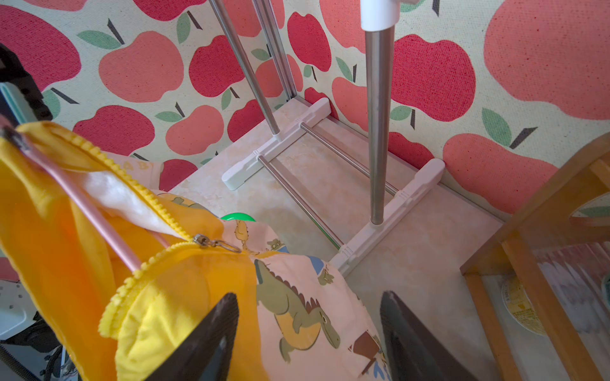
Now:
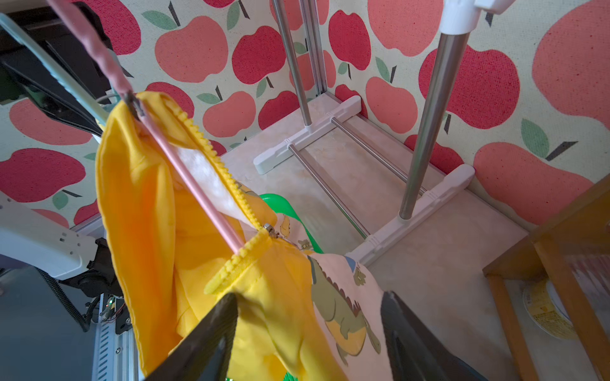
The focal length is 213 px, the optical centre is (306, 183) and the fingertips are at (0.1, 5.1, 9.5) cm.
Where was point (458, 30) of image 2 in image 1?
[380, 26]
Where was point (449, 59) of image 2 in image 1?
[380, 56]
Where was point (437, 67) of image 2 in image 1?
[370, 67]
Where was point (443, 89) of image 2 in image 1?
[381, 90]
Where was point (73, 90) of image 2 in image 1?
out of view
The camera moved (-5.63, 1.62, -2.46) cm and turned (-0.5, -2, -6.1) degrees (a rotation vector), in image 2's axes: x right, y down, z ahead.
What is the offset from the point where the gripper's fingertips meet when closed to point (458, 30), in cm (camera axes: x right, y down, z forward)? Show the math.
Same point in image 1: (380, 26)
Lens distortion: small
Corrected for the turn = (380, 26) rotated by (0.5, 2, 6.1) degrees = (406, 30)
Parallax in x = 406 - 458 = -52 px
Pixels from centre = 406 - 306 = 100 px
Depth = (focal length * move right - pixels from centre * move ahead) / parallax = (213 * (-5.63) - 100 * (-2.46)) / (-52) = (-1199.19 - (-246)) / (-52) = -953.19 / (-52) = 18.3 cm
Right of the camera ~ 13.1 cm
Down from the camera ~ -12.2 cm
Offset = (right, down, depth) - fingertips = (13.1, -12.2, 18.3) - (0.1, 5.1, 9.5) = (13.0, -17.3, 8.8) cm
Would the fingertips close on that exact spot? no
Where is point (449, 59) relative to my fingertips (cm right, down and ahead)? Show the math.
Same point in image 1: (380, 56)
Lens distortion: small
Corrected for the turn = (380, 56) rotated by (0.5, 2, 6.1) degrees = (402, 61)
Parallax in x = 402 - 449 = -47 px
Pixels from centre = 402 - 306 = 96 px
Depth = (focal length * move right - pixels from centre * move ahead) / parallax = (213 * (-5.63) - 96 * (-2.46)) / (-47) = (-1199.19 - (-236.16)) / (-47) = -963.03 / (-47) = 20.5 cm
Right of the camera ~ 13.7 cm
Down from the camera ~ -11.1 cm
Offset = (right, down, depth) - fingertips = (13.7, -11.1, 20.5) - (0.1, 5.1, 9.5) = (13.6, -16.2, 11.0) cm
Would the fingertips close on that exact spot? no
